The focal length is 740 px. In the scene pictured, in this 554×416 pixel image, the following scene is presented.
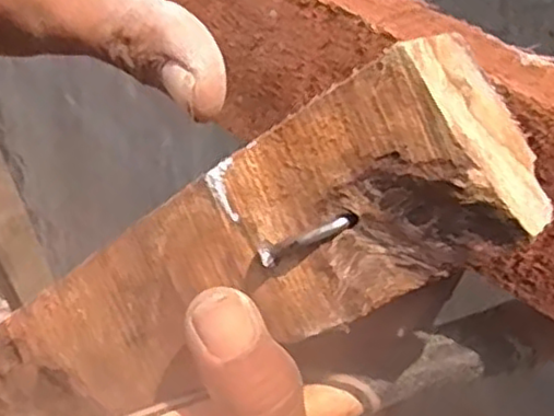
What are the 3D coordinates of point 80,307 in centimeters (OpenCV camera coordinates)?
(-7.1, 3.6, 26.8)

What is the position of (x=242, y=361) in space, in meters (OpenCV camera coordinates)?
(-0.010, 0.043, 0.211)

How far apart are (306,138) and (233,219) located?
36 millimetres

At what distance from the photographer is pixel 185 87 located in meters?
0.20

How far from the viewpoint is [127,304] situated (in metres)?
0.26

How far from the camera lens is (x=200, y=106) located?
0.668ft

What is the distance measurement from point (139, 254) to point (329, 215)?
0.245 ft

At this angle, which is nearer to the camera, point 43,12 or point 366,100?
point 366,100

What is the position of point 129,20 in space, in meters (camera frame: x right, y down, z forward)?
(-0.042, -0.054, 0.214)

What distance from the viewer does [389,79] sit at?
18.0 centimetres

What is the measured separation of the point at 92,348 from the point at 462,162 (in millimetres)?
159

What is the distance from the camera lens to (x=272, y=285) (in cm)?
21.7

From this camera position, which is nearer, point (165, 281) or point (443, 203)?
point (443, 203)

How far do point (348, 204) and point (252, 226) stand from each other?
0.03m

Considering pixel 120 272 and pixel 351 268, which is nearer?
pixel 351 268

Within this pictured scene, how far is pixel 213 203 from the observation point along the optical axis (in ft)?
0.72

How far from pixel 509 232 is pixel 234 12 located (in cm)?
12.4

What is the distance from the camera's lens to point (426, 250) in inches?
7.69

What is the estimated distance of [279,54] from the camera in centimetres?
24.6

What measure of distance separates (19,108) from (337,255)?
60.85 inches

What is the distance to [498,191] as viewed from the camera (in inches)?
6.98

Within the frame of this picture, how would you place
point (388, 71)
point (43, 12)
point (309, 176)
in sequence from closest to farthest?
point (388, 71) → point (309, 176) → point (43, 12)

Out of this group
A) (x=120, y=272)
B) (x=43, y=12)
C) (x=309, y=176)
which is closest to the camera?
(x=309, y=176)
